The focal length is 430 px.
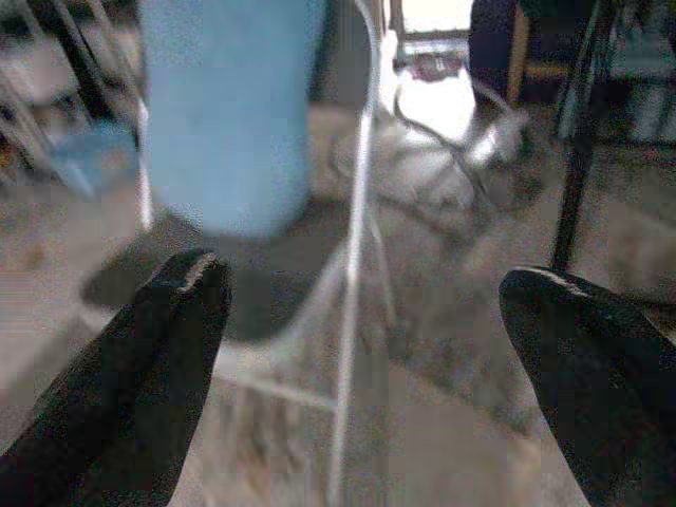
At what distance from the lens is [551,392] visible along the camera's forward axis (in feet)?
0.274

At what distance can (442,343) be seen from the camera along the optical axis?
981 mm

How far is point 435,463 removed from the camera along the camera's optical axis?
0.796 metres

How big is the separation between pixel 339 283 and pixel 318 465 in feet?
1.312

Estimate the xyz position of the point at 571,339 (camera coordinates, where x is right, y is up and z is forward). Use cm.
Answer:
(4.1, -1.5, 7.7)

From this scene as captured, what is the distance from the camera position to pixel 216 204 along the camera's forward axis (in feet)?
2.147

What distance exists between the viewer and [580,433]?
75 mm

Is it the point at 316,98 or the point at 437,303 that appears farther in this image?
the point at 437,303

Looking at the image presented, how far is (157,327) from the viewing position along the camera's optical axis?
0.068 metres

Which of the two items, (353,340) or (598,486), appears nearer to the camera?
(598,486)

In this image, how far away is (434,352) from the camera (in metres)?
0.969

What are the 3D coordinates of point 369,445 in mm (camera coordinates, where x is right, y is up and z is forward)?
(49, -369, 832)

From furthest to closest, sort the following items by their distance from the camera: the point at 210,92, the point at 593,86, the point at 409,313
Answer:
the point at 409,313
the point at 593,86
the point at 210,92

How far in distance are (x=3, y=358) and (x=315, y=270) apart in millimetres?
1007

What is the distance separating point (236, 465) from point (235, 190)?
0.539 m

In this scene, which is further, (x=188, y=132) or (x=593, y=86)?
(x=593, y=86)

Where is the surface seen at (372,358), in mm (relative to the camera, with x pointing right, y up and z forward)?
(65, -236, 973)

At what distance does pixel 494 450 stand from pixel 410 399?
7.15 inches

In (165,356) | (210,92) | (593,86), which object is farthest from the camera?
(593,86)

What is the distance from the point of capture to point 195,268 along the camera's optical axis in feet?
0.275

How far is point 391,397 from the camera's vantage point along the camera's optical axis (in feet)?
2.947

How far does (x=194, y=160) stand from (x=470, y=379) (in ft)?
2.265

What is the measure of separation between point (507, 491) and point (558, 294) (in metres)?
0.816
